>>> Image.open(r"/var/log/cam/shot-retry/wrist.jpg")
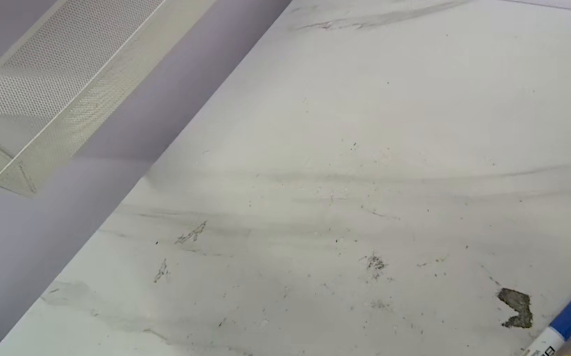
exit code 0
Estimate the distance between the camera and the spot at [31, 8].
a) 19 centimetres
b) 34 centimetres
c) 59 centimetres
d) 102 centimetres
c)
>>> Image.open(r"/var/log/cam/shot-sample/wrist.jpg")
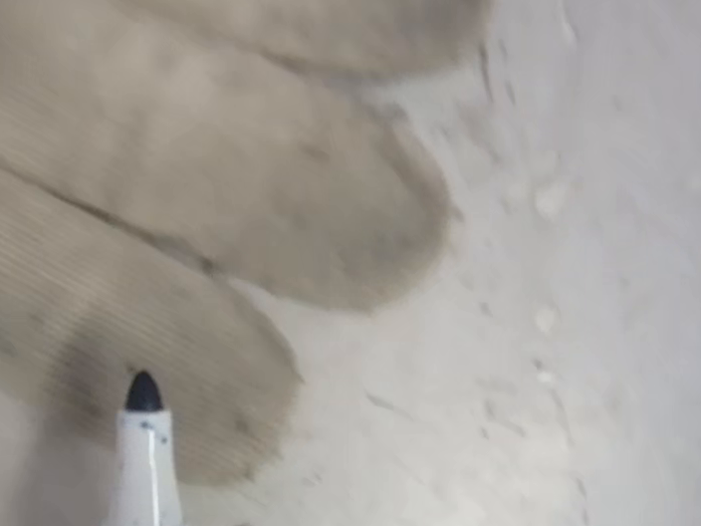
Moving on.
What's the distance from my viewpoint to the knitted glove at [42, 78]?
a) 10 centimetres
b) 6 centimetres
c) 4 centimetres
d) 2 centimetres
a)
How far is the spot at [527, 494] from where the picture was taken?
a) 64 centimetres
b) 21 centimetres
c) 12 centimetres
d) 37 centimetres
c)
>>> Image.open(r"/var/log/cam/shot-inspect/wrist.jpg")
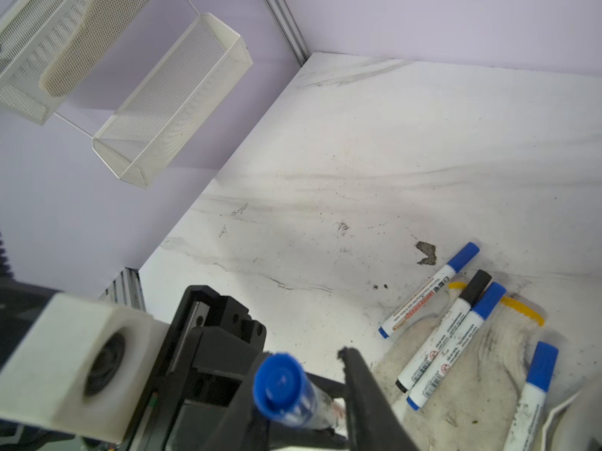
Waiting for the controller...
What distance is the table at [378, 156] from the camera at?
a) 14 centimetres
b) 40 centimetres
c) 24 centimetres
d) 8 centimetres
b)
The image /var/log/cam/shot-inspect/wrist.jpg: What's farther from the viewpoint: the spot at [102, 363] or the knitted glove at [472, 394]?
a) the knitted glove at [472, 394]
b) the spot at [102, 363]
a)
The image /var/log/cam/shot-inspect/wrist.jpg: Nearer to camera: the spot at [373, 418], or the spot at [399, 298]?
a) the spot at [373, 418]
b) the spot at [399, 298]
a)
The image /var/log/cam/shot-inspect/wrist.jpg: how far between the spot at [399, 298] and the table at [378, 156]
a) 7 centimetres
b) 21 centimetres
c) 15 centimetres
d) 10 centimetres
b)
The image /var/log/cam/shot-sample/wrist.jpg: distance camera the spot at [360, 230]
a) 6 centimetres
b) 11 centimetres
b)
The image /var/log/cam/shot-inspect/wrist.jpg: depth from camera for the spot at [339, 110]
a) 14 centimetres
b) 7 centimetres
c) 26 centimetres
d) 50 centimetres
d)
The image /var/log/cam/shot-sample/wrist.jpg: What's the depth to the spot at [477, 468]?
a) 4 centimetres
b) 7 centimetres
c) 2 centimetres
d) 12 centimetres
d)
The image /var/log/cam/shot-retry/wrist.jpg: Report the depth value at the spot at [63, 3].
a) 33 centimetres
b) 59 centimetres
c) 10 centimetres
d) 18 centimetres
b)
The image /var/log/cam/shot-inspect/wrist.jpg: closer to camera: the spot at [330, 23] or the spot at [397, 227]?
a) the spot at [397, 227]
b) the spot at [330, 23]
a)
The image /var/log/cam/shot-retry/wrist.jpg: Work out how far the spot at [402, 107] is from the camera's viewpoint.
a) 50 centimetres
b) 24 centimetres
a)
